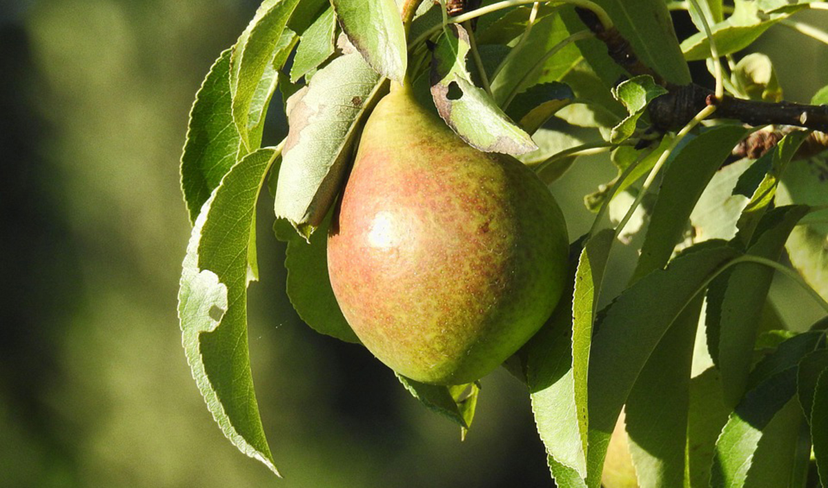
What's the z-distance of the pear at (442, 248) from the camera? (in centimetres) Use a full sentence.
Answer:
The pear at (442, 248) is at a depth of 38cm.
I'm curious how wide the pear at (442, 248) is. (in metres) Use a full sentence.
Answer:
To grasp the pear at (442, 248), the gripper must open about 0.07m.
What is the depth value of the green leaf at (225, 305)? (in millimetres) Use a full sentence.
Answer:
Measured from the camera, the green leaf at (225, 305) is 414mm away.
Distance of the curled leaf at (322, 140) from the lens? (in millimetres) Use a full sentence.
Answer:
The curled leaf at (322, 140) has a depth from the camera of 407mm.
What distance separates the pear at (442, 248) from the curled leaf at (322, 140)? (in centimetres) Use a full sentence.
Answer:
The pear at (442, 248) and the curled leaf at (322, 140) are 5cm apart.
